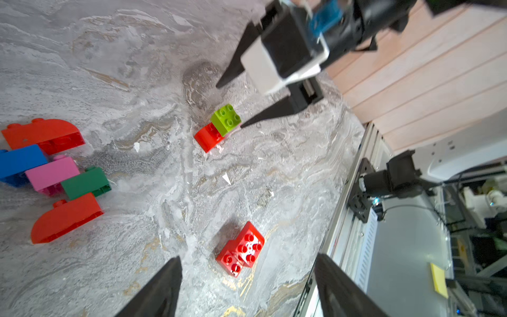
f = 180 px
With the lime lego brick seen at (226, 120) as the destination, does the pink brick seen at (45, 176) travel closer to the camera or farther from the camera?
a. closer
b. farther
b.
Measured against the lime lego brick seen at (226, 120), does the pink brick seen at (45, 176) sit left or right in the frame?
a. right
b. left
b.
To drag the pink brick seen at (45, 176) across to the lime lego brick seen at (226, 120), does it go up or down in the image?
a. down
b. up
b.
